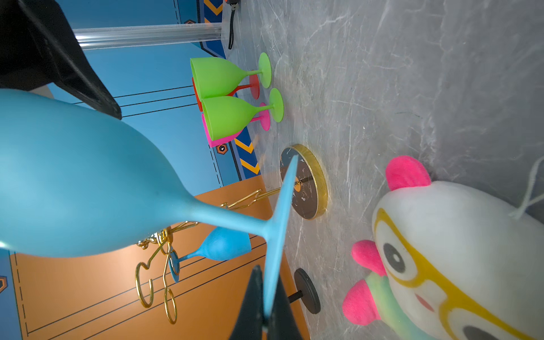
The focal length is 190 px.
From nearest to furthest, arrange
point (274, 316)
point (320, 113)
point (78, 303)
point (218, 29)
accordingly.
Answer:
1. point (274, 316)
2. point (320, 113)
3. point (78, 303)
4. point (218, 29)

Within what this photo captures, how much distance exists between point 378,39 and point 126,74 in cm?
82.5

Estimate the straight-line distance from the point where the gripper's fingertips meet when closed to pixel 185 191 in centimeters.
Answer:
5.8

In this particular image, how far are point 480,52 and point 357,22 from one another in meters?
0.122

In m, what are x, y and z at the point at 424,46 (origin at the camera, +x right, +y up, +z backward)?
(0.138, 0.098, -0.166)

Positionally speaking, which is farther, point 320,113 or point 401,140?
point 320,113

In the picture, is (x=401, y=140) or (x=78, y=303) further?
(x=78, y=303)

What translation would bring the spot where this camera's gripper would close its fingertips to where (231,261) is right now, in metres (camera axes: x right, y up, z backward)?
(-0.121, -0.265, -0.585)

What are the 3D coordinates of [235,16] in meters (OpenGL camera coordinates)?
(-0.087, 0.410, -0.557)

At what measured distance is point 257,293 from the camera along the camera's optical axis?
0.073 metres

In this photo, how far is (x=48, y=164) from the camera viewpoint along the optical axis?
70mm

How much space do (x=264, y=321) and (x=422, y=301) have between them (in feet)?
0.486

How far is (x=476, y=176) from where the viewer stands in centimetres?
15.5

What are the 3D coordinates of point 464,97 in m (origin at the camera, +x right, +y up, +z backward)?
(0.157, 0.051, -0.150)

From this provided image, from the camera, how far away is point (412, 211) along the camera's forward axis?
0.146 meters

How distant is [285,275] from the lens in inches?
28.20

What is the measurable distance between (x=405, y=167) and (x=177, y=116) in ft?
2.427

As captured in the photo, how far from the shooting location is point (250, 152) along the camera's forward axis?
0.772 meters

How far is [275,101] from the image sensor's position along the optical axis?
45.1 centimetres

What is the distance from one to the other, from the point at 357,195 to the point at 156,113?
2.352 feet

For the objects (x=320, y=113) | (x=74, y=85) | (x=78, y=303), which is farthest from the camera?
(x=78, y=303)

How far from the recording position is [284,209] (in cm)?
7.9

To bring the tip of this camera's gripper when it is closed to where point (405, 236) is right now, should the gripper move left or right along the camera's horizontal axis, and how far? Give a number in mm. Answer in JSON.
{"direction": "right", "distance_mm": 108}

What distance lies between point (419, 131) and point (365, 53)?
0.328 feet

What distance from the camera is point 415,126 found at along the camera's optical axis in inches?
7.40

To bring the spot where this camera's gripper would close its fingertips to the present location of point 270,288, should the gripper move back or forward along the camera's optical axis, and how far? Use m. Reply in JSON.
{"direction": "back", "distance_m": 0.024}

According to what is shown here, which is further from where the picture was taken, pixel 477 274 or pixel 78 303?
pixel 78 303
